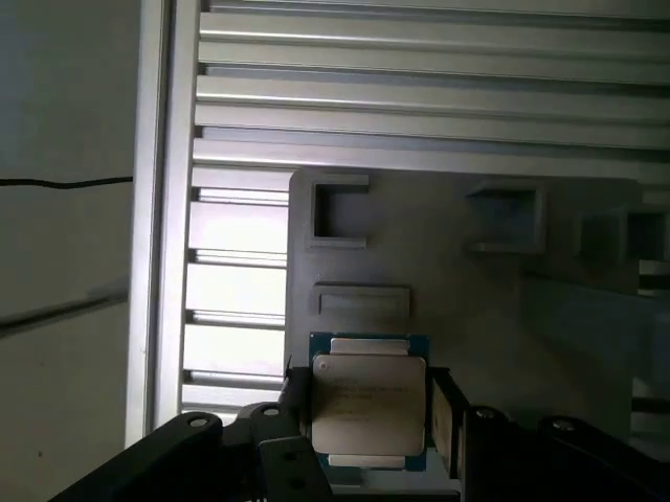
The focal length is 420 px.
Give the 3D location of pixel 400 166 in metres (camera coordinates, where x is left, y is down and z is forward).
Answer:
(-0.040, -0.056, 0.259)

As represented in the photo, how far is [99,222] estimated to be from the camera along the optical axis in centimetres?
111.9

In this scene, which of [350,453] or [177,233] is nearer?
[350,453]

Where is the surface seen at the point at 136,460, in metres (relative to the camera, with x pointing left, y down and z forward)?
(0.043, 0.044, 0.088)

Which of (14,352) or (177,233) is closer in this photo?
(177,233)

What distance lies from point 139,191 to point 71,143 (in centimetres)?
107.0

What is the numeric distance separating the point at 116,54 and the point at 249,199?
3.662 ft

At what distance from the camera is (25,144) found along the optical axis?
1.118 metres

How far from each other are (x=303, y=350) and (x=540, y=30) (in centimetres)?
24.8

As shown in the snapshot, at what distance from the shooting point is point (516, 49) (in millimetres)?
255

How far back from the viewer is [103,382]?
3.724 feet

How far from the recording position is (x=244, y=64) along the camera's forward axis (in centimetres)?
26.1

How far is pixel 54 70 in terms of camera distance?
1110 mm

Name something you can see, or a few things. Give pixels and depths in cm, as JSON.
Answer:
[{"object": "cpu", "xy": [367, 402], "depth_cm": 15.3}]

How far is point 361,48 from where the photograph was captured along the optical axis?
25.9 centimetres

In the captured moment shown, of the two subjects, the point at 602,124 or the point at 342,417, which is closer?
the point at 342,417

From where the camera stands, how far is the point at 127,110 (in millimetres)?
1106

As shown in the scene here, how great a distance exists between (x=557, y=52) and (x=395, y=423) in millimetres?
244
